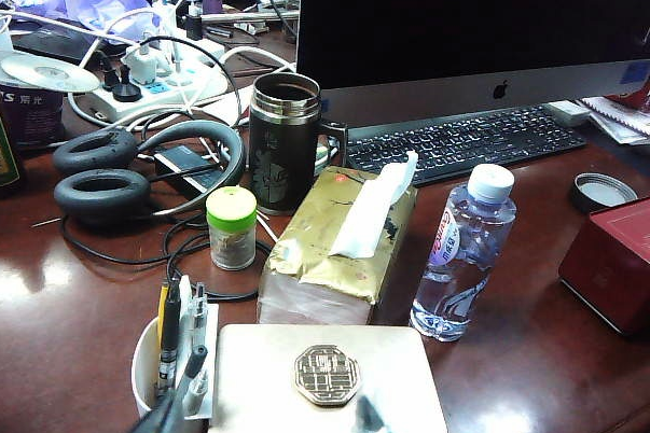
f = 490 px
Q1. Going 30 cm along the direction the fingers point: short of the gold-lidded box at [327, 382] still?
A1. No.

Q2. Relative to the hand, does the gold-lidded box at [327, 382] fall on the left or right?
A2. Right.

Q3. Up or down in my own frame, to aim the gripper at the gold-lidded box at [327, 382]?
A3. Down.

